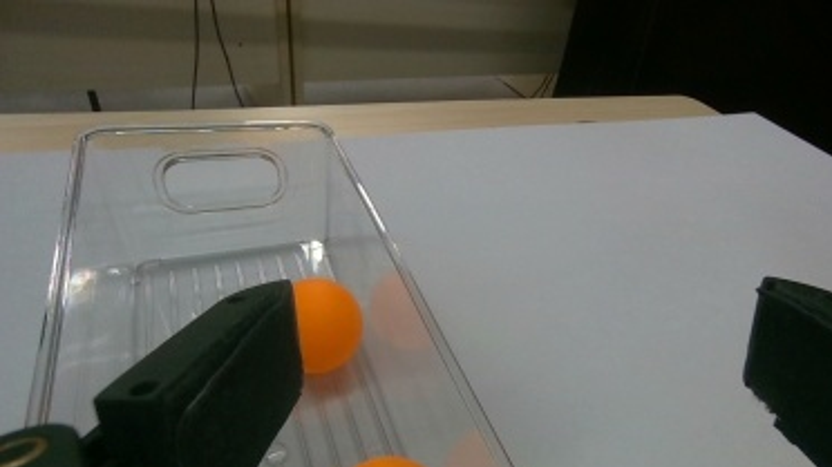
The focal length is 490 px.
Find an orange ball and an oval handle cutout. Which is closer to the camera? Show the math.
Orange ball: pixel (327, 307), depth ≈ 19.6 cm
Oval handle cutout: pixel (209, 182), depth ≈ 29.8 cm
Compare the depths: 19.6 < 29.8
Closer to the camera: orange ball
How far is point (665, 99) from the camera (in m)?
0.642
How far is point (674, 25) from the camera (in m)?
1.229
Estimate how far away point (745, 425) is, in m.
0.239
